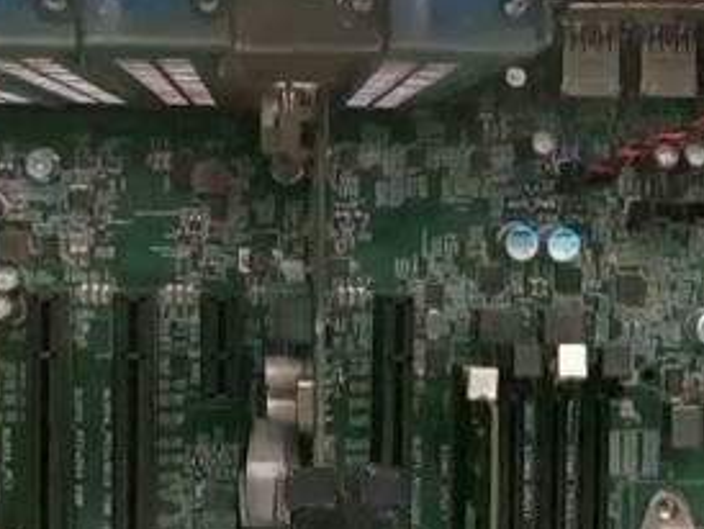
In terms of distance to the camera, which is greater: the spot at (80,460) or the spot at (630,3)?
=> The spot at (80,460).
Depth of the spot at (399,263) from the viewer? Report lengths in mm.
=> 244 mm.
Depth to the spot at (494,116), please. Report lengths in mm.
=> 243 mm.
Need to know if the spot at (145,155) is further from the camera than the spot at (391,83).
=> Yes.
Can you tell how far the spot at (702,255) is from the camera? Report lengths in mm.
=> 250 mm.
